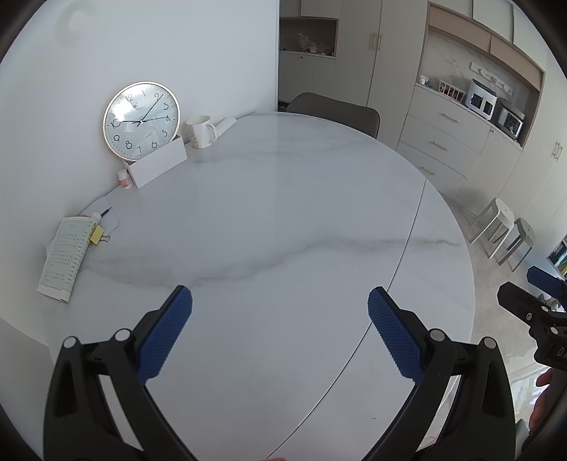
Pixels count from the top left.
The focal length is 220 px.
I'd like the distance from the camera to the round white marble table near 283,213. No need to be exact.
The scene depth at the round white marble table near 283,213 is 0.50 m.

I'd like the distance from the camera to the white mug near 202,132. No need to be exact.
The scene depth at the white mug near 202,132 is 0.65 m.

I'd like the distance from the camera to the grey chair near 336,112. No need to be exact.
The scene depth at the grey chair near 336,112 is 0.88 m.

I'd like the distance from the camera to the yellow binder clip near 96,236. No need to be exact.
The scene depth at the yellow binder clip near 96,236 is 0.42 m.

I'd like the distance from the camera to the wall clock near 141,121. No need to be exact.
The scene depth at the wall clock near 141,121 is 0.51 m.

